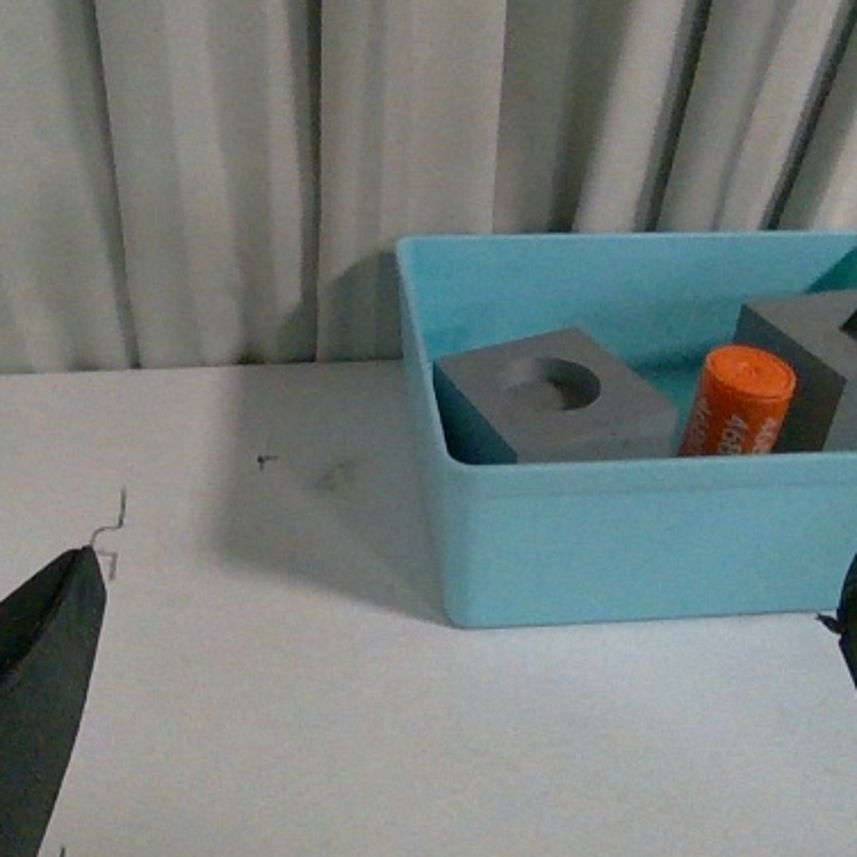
From the jaws, how far left or right is the recessed cube at column 545, row 397?
A. right: 8.2 cm
B. left: 8.2 cm
A
Still short of the recessed cube at column 545, row 397 after the jaws advance 17 cm straight ahead?
A. No
B. Yes
B
Suppose you drive the end effector forward by 17 cm. Would you still come up short of the blue box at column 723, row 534?
A. No
B. Yes
B
Where's the blue box relative to the claw, left or right?
A. right
B. left
A
